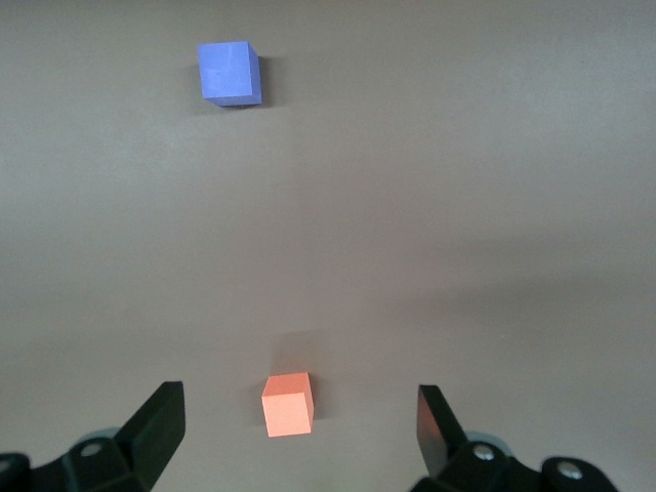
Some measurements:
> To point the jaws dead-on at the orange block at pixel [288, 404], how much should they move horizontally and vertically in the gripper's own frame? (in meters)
0.044 m to the left, 0.199 m down
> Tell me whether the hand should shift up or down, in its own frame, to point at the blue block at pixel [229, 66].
up
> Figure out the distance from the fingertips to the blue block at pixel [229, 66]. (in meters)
0.411 m
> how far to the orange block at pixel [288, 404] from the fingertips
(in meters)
0.414 m
